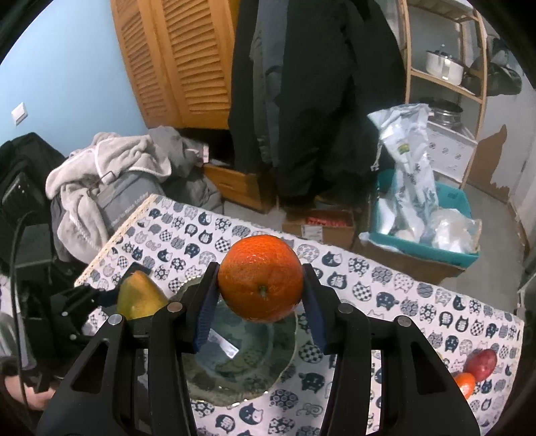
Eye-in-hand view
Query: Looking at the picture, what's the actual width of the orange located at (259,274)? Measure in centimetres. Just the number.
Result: 4.4
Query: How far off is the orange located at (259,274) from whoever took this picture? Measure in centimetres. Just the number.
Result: 9.1
